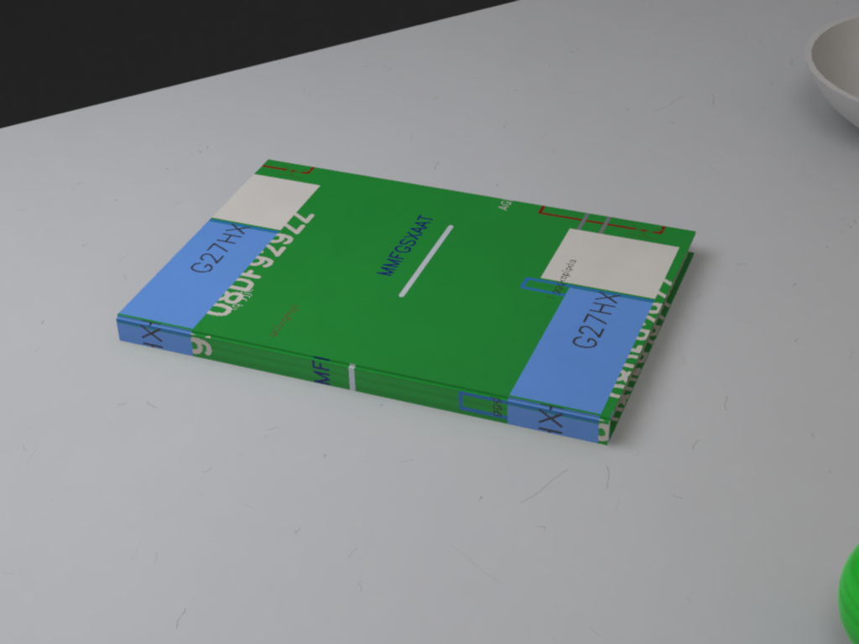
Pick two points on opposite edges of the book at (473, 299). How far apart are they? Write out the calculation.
True size ≈ 17.7 cm
Edge pixels: (190, 239), (655, 339)
Size in the image = √((655 − 190)² + (339 − 239)²) = 476 px
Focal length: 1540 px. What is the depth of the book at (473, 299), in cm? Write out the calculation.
Depth = focal length × true size / size in the image = 1540 × 17.7 / 476 = 57.3 cm
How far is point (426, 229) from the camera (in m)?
0.581
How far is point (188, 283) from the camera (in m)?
0.553
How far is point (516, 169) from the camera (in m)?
0.639
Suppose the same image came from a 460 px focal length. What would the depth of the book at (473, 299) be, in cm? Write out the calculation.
Depth = focal length × true size / size in the image = 460 × 17.7 / 476 = 17.1 cm
